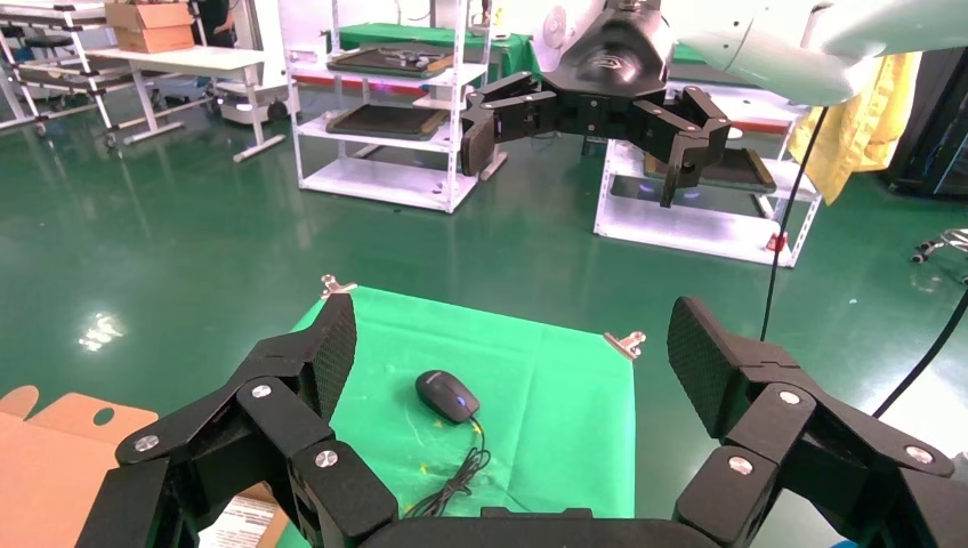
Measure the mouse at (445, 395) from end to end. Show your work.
Real span ≈ 9.2 cm
Edge pixels: (423, 373), (468, 418)
Span in pixels = √((468 - 423)² + (418 - 373)²) = 64 px
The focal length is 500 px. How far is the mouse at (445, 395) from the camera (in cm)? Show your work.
Distance from the camera = focal length · real span / span in pixels = 500 · 9.2 / 64 = 71.9 cm
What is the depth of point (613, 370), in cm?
80.5
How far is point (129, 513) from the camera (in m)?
0.077
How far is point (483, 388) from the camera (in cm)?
75.8
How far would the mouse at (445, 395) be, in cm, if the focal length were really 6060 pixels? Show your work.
Distance from the camera = focal length · real span / span in pixels = 6060 · 9.2 / 64 = 871.1 cm
